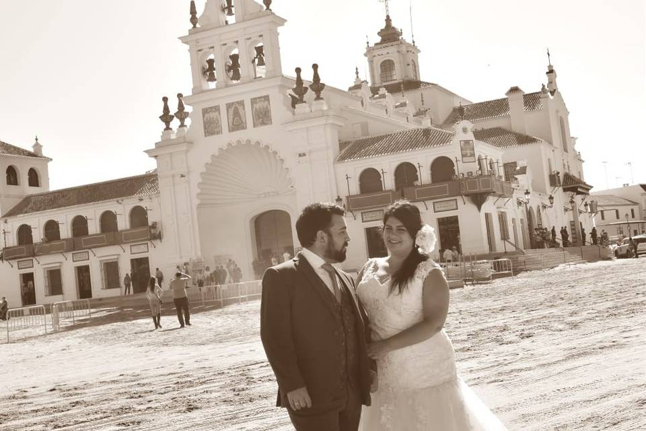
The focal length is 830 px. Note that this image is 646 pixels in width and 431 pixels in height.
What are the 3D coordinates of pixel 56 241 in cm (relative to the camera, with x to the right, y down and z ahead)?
(-1510, 147, 4678)

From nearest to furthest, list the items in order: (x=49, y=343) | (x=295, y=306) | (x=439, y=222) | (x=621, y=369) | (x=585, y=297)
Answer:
(x=295, y=306) < (x=621, y=369) < (x=585, y=297) < (x=49, y=343) < (x=439, y=222)

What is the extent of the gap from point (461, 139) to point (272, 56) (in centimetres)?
1054

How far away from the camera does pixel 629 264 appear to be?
104 ft

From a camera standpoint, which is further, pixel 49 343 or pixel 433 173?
pixel 433 173

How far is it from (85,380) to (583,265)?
90.2 feet

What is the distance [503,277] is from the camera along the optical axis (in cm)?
3194

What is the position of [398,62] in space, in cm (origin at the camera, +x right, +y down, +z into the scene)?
(570, -1152, 6219)

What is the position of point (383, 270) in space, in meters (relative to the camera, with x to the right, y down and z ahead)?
(0.38, 0.35, 5.21)

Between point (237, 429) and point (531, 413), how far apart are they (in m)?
2.68

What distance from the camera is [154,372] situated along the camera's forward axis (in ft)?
42.5

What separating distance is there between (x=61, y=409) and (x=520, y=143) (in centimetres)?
4554

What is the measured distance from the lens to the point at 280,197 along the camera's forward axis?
43.5 m

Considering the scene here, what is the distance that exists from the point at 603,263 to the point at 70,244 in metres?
28.2

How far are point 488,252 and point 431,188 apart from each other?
4006 millimetres

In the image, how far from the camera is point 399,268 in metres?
5.12

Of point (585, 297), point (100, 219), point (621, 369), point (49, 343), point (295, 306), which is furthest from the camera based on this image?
point (100, 219)

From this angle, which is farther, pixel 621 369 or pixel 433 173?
pixel 433 173

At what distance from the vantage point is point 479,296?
23.0m

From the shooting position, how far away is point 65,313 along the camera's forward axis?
34188 mm

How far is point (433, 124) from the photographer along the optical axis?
58.3 m

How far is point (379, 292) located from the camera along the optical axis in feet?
16.6

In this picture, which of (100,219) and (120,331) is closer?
(120,331)
